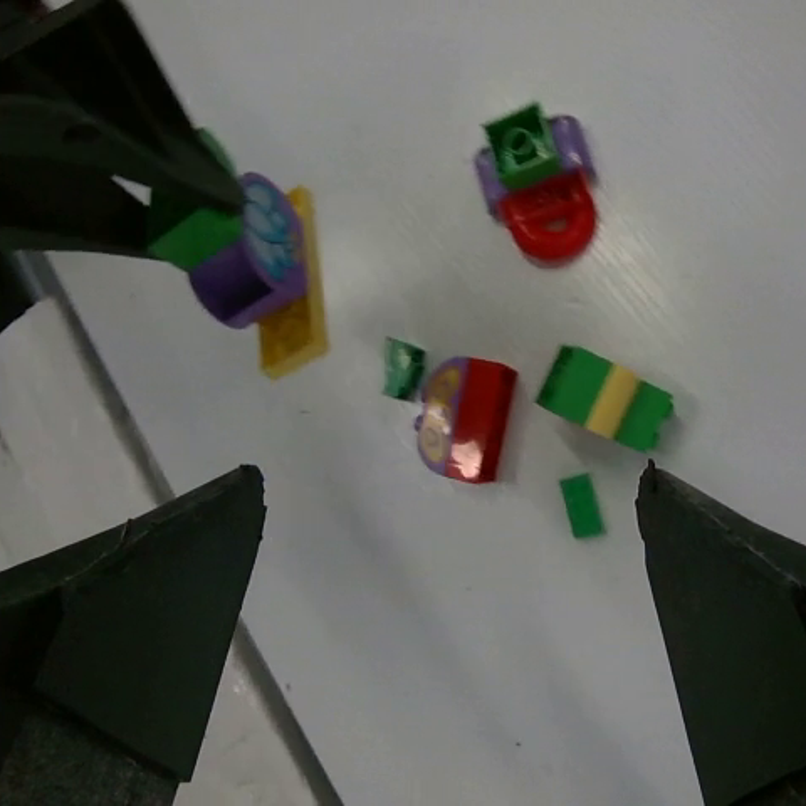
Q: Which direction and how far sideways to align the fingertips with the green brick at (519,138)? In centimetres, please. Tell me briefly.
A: Around 3 cm to the right.
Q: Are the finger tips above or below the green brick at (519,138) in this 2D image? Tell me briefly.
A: The finger tips appear below the green brick at (519,138) in the 2D image.
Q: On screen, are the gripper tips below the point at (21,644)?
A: No.
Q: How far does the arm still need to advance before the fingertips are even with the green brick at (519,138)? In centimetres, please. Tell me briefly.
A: 24 cm along the approach axis.
